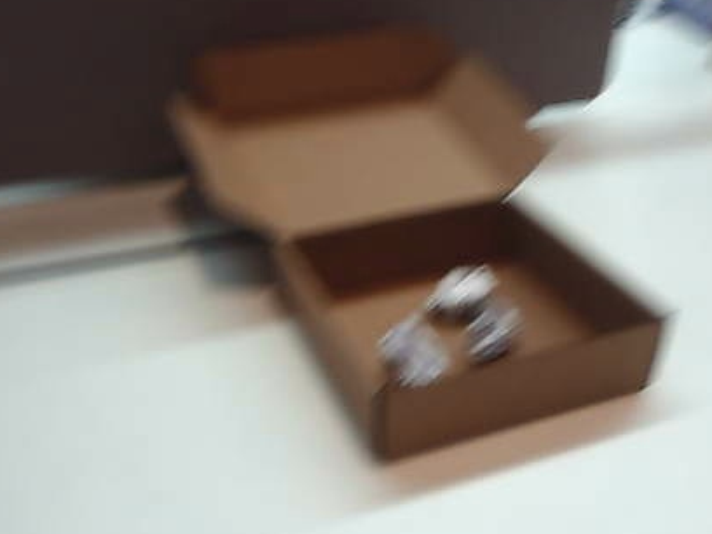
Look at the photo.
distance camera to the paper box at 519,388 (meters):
0.480
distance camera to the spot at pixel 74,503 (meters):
0.450
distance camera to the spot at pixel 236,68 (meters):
0.722
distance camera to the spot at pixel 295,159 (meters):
0.667
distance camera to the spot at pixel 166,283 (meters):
0.641
